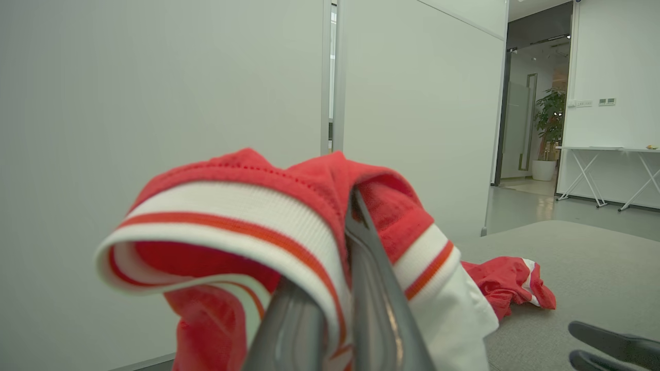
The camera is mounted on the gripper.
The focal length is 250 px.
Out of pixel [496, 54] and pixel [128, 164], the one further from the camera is pixel [496, 54].
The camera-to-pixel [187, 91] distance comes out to 62 cm.
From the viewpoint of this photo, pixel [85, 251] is 56 cm away.
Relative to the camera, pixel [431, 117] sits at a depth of 105 cm.
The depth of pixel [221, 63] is 65 cm.
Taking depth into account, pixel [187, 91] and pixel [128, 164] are 22 cm apart.
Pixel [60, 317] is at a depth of 54 cm.
